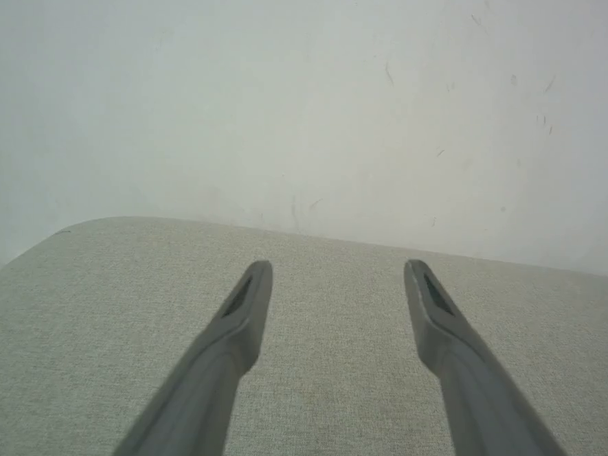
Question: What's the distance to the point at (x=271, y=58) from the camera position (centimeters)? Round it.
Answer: around 51 centimeters

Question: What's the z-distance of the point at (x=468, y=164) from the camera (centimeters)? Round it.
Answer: around 56 centimeters

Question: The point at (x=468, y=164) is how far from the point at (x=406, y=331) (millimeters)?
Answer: around 384 millimeters

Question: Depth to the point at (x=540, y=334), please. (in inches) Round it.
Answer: around 12 inches

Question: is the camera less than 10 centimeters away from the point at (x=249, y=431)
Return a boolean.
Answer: false

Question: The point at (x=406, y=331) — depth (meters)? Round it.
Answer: around 0.30 meters

